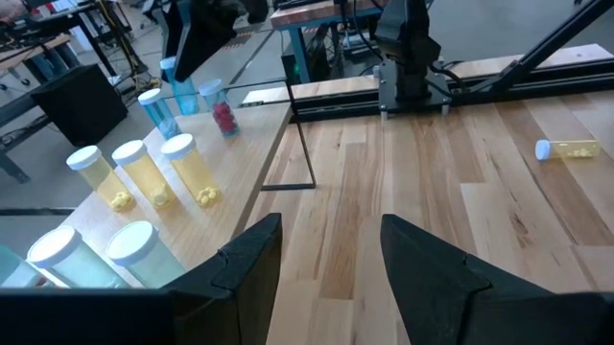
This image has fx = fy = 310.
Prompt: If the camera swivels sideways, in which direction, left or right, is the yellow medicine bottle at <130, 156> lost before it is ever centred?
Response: right

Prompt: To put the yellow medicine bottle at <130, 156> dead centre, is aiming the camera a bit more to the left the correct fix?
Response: yes

